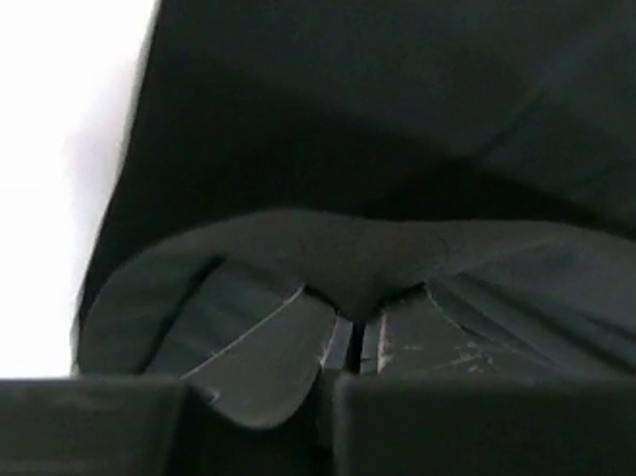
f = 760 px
I'd like to know the distance between the point at 407,170 and the point at 353,284. (Unit: metres) Answer in a sentence. The Euclidean distance from the point at 407,170 to the point at 353,284 measures 0.201 metres.
Check if the point at 286,396 is closer to camera than the point at 388,185. Answer yes or no. Yes
How much is the distance from the point at 286,396 to the point at 239,170? (Unit: metres) Answer in a sentence. The point at 286,396 and the point at 239,170 are 0.235 metres apart.
Depth to the point at 295,176, please. (Unit: metres) Answer in a sentence. The distance from the camera to the point at 295,176 comes out to 0.308 metres.
Looking at this photo, what's the depth of the point at 239,170? (Unit: metres) Answer in a sentence. Measured from the camera, the point at 239,170 is 0.305 metres away.
For this image, is the point at 407,170 less than 0.71 metres away from the camera? Answer yes or no. Yes
The point at 353,284 — depth? (Unit: metres) Answer in a sentence. The point at 353,284 has a depth from the camera of 0.116 metres.
Camera distance of the point at 110,222? (Unit: metres) Answer in a sentence. The point at 110,222 has a depth from the camera of 0.316 metres.
